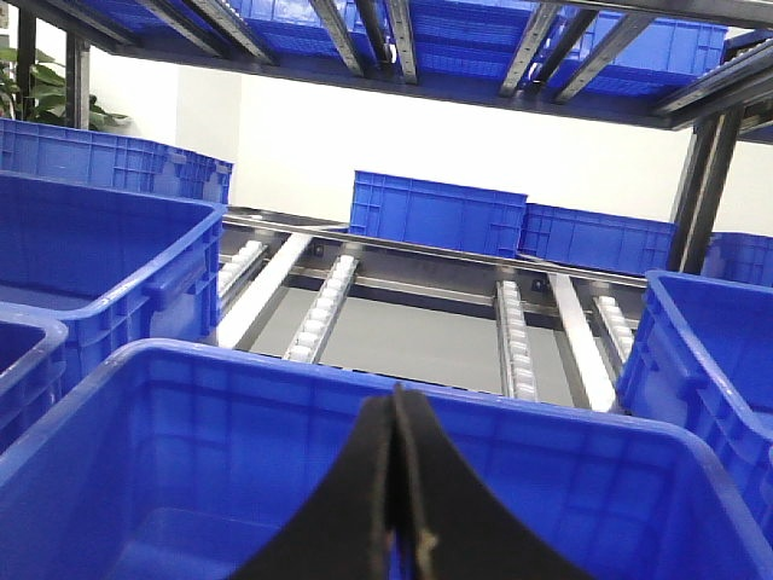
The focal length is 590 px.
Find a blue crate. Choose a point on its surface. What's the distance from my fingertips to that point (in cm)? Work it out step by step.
Where the fingertips would meet: pixel (397, 439), depth ≈ 11.7 cm
Blue crate: pixel (460, 218), depth ≈ 149.2 cm
Ahead = object depth - fingertip depth = 149.2 - 11.7 = 137.5 cm
Right of the fingertips ≈ 19.3 cm
Down from the fingertips ≈ -17.9 cm
Straight-line distance = √(ahead² + right² + down²) = √(137.5² + 19.3² + (-17.9)²) = 140.0 cm
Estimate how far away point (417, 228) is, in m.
1.51
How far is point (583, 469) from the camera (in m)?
0.45
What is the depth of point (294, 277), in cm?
107.0
